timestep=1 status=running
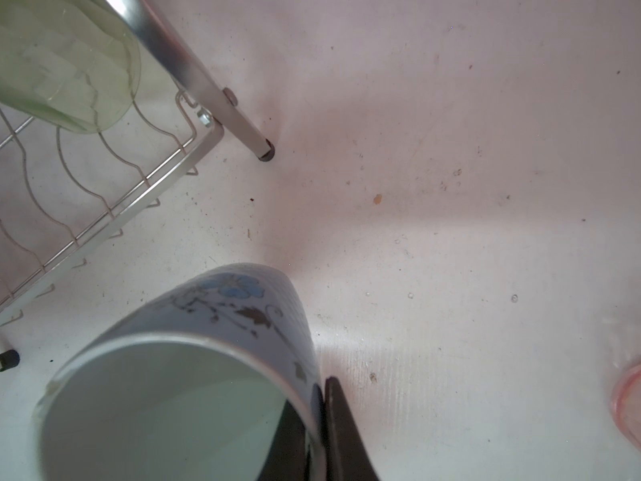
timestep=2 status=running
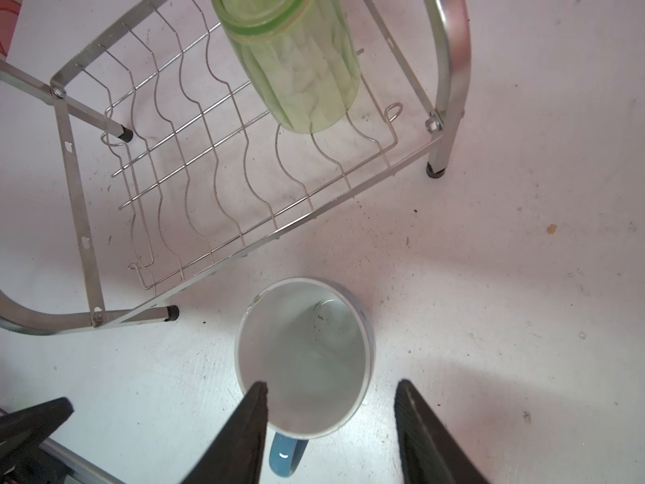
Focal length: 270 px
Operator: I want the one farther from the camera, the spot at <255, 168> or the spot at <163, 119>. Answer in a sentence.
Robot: The spot at <163, 119> is the more distant one.
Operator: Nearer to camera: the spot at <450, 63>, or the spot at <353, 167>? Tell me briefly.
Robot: the spot at <450, 63>
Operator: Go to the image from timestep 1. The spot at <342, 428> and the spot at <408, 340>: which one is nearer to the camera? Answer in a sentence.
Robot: It's the spot at <342, 428>.
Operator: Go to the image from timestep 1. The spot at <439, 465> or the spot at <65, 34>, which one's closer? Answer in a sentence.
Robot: I'd say the spot at <65, 34>.
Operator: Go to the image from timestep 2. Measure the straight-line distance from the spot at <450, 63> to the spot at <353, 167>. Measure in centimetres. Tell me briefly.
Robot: Somewhere around 13.9 cm.
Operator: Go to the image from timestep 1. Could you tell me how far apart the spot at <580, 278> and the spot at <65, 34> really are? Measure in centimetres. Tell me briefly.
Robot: Close to 35.3 cm.
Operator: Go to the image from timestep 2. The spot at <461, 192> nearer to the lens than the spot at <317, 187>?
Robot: Yes.
